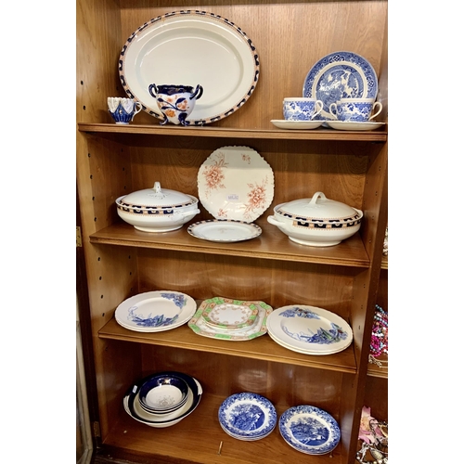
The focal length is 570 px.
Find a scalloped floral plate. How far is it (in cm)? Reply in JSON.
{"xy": [309, 329], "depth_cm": 161.7}
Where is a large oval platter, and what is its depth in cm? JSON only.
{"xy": [191, 62], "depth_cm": 157.1}
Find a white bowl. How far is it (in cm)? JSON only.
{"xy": [316, 221], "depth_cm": 144.5}
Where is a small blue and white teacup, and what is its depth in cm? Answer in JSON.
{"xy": [355, 109], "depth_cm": 136.7}
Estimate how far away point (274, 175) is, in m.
1.640
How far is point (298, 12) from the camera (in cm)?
151.1
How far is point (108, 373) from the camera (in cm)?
168.5
